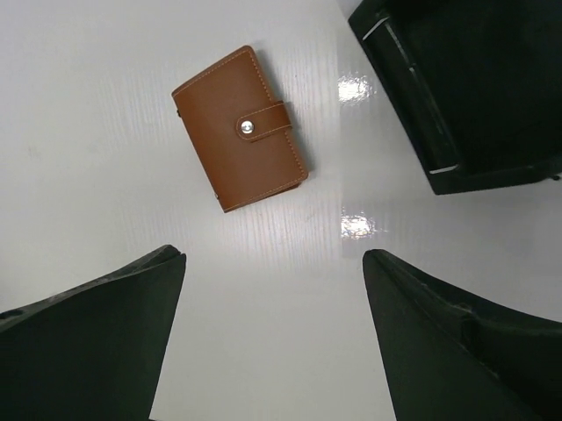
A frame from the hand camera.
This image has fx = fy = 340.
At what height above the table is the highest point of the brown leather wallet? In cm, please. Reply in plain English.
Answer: Its top is 2.1 cm up.
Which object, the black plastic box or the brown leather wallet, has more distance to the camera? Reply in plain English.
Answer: The brown leather wallet is further.
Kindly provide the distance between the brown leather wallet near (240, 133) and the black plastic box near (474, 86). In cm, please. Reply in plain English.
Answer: I get 16.3 cm.
